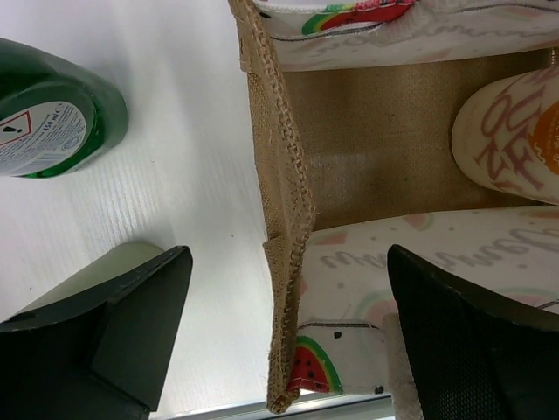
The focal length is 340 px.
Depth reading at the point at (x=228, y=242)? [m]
0.264
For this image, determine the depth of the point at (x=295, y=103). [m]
0.239
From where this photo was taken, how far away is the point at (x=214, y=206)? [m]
0.258
